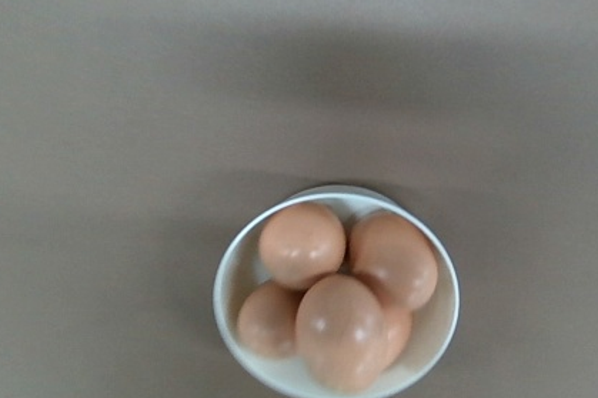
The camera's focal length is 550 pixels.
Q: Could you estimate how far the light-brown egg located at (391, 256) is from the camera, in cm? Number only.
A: 25.8
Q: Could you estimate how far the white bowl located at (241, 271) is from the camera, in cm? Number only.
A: 28.1
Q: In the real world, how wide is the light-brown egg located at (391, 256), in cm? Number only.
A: 4.9
